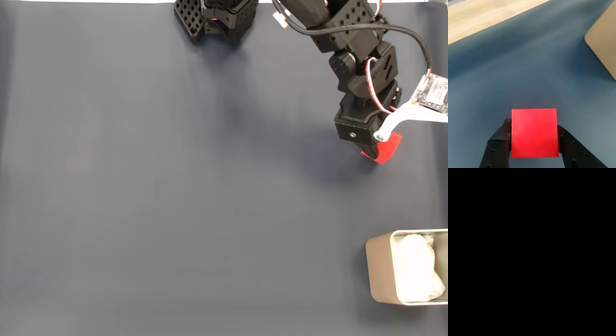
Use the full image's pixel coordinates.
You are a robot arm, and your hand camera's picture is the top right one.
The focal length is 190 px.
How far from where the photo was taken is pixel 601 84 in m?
0.226

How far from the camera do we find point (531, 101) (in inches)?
7.96

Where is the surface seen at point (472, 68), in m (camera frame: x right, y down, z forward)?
(-0.063, -0.016, 0.201)

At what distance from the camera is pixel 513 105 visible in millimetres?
197

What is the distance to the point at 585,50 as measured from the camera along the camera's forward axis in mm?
238

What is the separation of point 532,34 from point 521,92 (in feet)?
0.248

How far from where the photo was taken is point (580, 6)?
260 millimetres

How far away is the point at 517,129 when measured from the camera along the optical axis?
0.433 ft

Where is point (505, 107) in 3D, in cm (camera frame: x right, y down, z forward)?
(-2.8, 2.4, 19.5)

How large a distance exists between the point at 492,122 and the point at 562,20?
0.156 meters

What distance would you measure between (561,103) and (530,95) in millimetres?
36

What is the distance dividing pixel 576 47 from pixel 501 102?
4.59 inches

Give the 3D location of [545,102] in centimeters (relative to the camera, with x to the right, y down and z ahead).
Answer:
(1.5, 2.0, 20.5)

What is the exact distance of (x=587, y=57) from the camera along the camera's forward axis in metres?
0.235

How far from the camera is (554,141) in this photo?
0.130 metres

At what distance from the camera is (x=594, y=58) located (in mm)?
237
